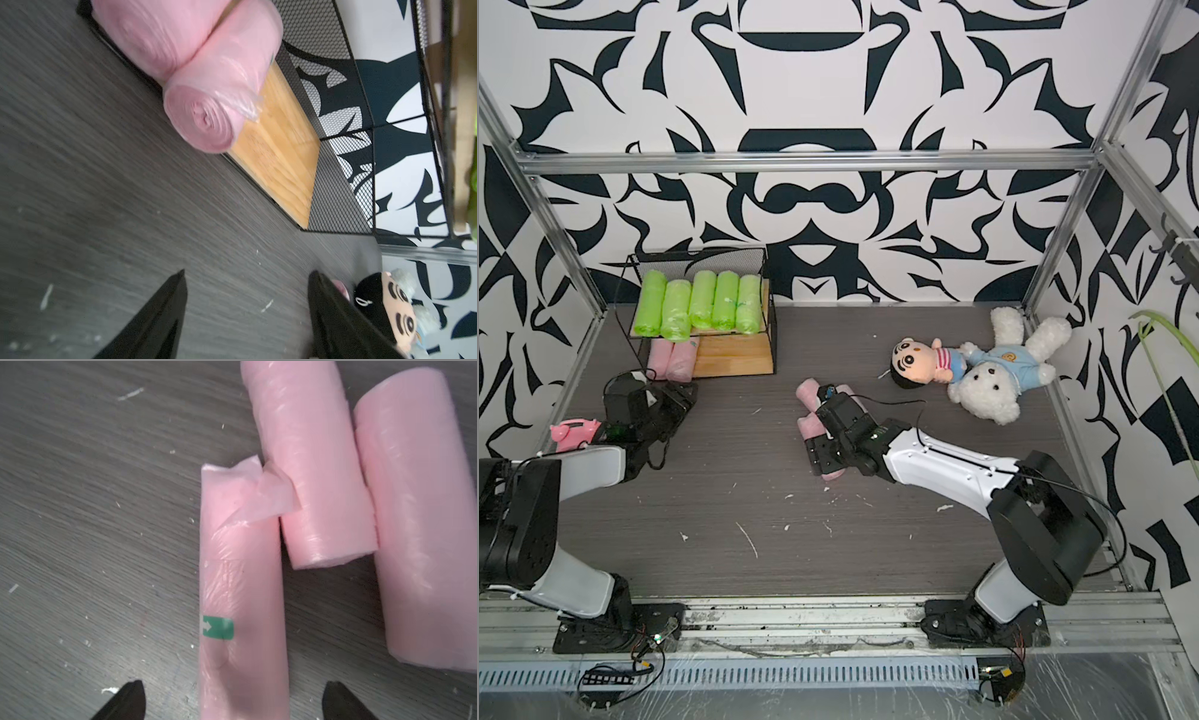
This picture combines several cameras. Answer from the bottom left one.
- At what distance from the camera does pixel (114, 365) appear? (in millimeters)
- approximately 213 millimeters
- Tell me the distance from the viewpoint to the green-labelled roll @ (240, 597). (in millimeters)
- approximately 123 millimeters
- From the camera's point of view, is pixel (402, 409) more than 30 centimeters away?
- no
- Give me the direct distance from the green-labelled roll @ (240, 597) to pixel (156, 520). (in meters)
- approximately 0.098 meters
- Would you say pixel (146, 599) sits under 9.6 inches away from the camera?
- yes
